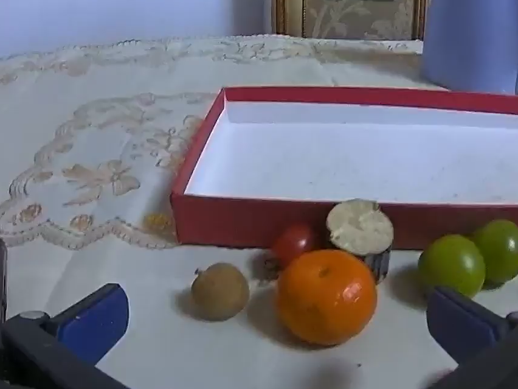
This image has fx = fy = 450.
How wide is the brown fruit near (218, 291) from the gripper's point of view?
It measures about 27mm.
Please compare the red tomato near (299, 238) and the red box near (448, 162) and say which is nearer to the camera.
The red tomato is in front.
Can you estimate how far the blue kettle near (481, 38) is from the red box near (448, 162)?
They're about 225mm apart.
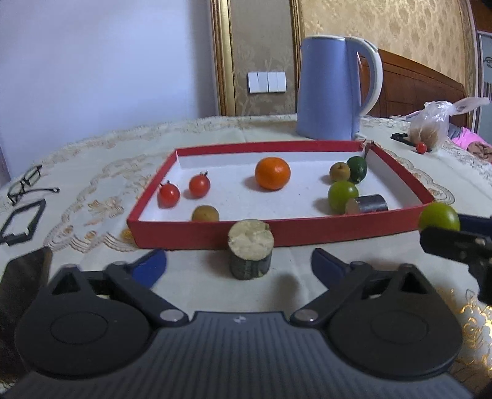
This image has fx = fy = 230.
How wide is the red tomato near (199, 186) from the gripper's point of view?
It measures about 27mm.
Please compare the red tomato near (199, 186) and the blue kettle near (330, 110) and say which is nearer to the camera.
The red tomato is in front.
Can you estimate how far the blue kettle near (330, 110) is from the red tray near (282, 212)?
They're about 297mm apart.
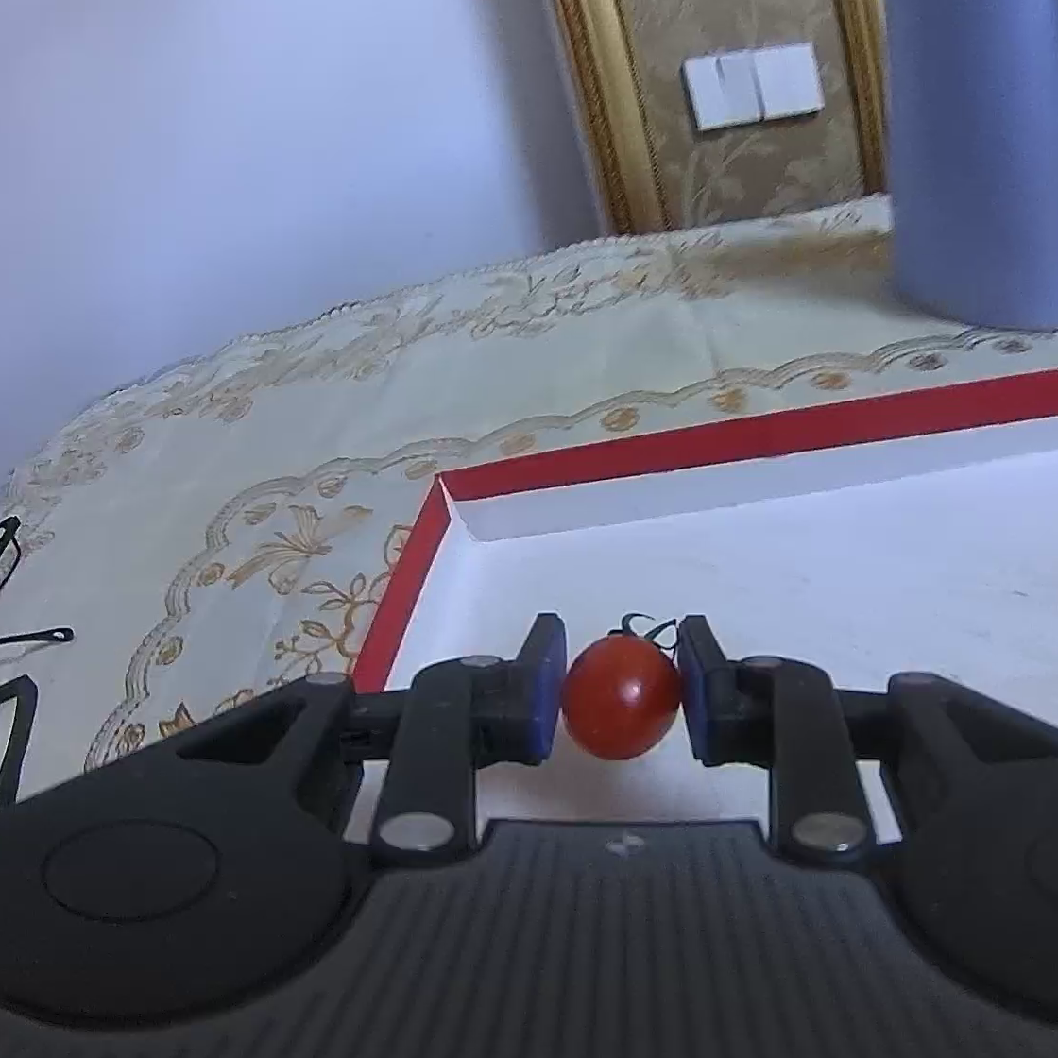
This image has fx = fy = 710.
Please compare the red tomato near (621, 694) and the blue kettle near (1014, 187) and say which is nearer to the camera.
The red tomato is in front.
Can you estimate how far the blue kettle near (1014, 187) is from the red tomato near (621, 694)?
They're about 324mm apart.
